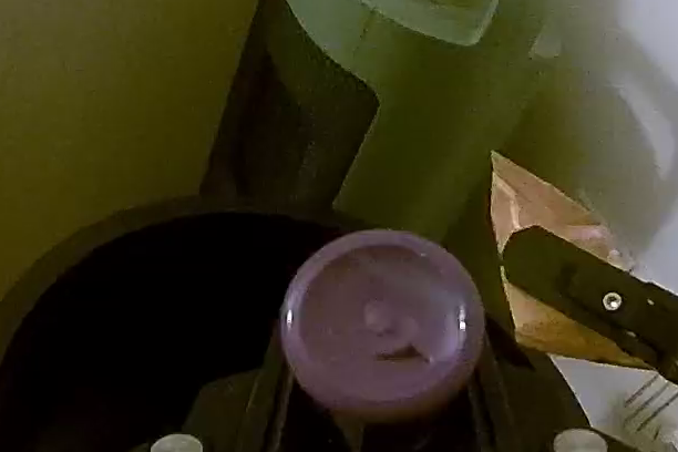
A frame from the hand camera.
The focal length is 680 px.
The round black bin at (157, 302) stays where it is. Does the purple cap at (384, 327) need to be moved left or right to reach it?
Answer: left
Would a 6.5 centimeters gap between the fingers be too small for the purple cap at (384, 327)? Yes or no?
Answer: no
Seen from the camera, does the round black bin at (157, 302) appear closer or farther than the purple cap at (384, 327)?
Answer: farther
